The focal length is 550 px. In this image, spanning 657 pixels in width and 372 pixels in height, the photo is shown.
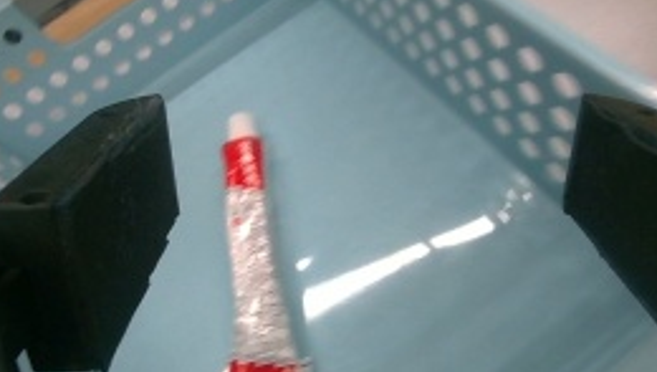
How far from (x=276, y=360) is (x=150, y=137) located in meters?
0.132

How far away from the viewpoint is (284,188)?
0.257 metres

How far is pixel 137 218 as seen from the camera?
0.300ft

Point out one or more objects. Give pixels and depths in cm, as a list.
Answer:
- red-and-silver tube (253,266): 22.4 cm
- blue basket (440,39): 21.4 cm

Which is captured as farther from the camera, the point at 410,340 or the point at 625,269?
the point at 410,340

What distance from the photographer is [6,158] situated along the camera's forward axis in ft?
0.953

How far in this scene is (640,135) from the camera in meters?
0.087

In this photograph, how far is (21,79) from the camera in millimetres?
288

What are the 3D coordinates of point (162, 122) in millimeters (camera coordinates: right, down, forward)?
(-30, -12, 102)

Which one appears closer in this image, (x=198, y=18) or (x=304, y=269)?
(x=304, y=269)

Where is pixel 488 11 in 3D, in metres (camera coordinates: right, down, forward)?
(0.051, -0.055, 0.170)

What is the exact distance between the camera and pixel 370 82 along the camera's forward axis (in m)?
0.272

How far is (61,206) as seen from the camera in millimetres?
70

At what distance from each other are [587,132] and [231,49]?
9.93 inches

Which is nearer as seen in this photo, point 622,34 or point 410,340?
point 410,340

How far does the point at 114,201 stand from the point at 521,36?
12.9 cm

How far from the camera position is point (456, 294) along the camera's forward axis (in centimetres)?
20.8

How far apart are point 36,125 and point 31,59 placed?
0.039m
